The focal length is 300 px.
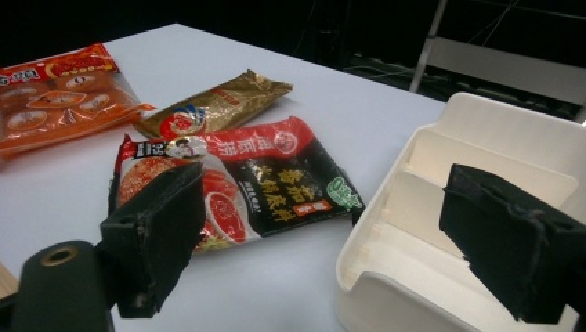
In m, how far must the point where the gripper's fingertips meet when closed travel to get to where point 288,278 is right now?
0.144

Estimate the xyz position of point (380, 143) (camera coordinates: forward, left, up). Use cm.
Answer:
(37.7, -11.1, 2.8)

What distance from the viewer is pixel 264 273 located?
23.3 centimetres

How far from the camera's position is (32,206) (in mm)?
269

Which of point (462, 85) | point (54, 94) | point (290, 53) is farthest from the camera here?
point (462, 85)

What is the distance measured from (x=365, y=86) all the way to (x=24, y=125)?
456mm

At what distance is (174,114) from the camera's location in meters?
0.352

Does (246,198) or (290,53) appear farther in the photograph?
(290,53)

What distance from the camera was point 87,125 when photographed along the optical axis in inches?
13.40

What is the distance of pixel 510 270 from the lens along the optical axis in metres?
0.066

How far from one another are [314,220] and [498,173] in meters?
0.173

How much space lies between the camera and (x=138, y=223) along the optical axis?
63mm

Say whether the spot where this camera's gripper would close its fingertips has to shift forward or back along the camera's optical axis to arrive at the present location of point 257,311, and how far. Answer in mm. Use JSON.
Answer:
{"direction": "forward", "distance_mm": 98}

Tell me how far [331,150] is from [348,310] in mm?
211

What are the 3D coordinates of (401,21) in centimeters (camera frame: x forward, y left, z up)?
(201.8, -73.7, 97.3)

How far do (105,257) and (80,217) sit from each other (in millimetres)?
246

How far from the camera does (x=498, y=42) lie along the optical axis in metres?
1.631

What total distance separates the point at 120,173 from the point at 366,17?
224.5 centimetres

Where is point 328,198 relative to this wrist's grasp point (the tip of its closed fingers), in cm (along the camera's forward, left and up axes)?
(16.0, -2.4, -2.3)

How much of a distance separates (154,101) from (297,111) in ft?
0.664

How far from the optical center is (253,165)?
11.85 inches

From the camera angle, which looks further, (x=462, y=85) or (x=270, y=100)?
(x=462, y=85)

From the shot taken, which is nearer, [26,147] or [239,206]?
[239,206]

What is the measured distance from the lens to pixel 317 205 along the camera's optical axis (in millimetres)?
267

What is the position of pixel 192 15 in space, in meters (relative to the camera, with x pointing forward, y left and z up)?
(1.552, 0.517, 0.777)

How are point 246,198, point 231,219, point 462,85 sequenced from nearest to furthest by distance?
1. point 231,219
2. point 246,198
3. point 462,85

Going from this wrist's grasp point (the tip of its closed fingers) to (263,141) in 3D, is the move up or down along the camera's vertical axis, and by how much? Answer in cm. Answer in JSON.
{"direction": "up", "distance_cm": 3.2}
